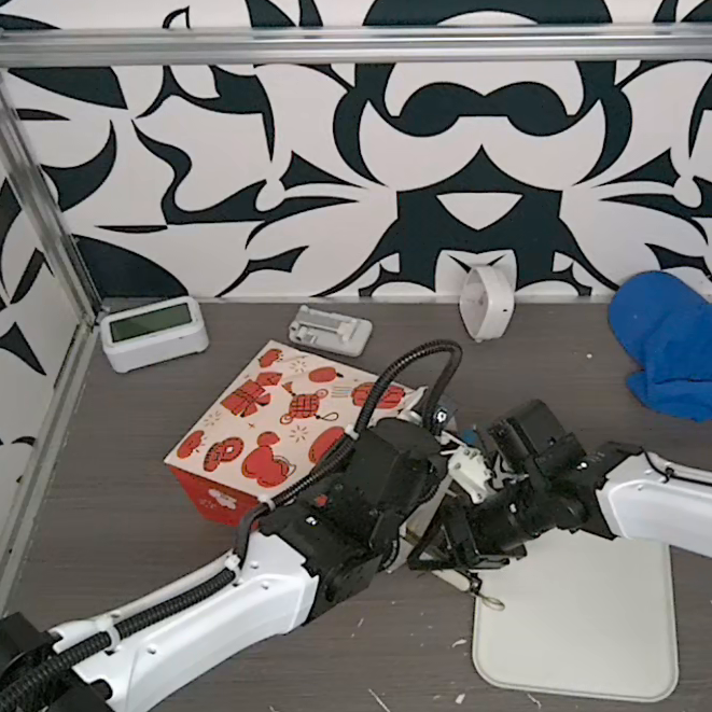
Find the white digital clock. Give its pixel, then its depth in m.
(131, 339), 1.122 m
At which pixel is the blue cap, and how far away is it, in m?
(697, 359), 1.147 m
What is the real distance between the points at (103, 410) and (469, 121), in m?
0.64
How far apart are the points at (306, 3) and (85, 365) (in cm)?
60.6
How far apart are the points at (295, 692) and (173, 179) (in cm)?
68.8
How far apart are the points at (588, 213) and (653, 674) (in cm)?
62.7
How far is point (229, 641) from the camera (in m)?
0.54
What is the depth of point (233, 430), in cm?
93.4
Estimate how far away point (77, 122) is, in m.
1.04
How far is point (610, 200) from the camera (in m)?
1.15
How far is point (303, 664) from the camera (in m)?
0.89
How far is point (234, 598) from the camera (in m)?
0.53
